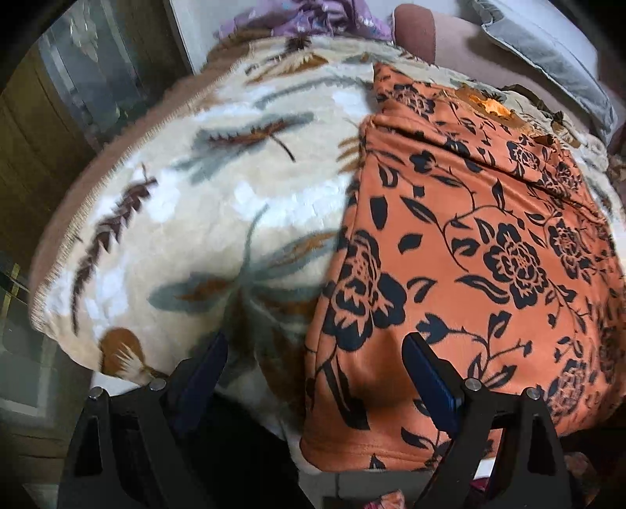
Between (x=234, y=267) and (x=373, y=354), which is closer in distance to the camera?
(x=373, y=354)

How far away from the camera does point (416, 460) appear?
103 mm

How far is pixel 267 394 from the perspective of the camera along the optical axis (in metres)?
0.13

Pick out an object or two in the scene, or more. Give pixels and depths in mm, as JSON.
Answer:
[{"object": "blanket", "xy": [188, 203], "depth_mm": 186}]

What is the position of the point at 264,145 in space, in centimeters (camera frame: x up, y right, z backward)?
(12.1, -4.6, -20.8)

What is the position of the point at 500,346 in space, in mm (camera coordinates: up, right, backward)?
(-51, 126, -117)

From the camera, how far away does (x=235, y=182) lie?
189mm

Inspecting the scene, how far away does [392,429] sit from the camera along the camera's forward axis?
0.11 meters

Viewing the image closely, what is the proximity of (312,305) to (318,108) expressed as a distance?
24.5cm

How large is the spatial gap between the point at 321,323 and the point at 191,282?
101mm

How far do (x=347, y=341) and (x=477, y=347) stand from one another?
8.8 centimetres

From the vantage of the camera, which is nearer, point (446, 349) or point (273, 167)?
point (446, 349)

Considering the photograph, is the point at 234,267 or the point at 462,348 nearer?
the point at 462,348

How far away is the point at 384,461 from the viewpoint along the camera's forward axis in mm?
106

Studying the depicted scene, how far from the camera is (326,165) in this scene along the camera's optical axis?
0.652ft

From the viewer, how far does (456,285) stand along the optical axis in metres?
0.14

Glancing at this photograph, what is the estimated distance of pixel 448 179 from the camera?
171mm

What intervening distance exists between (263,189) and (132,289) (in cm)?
14.0
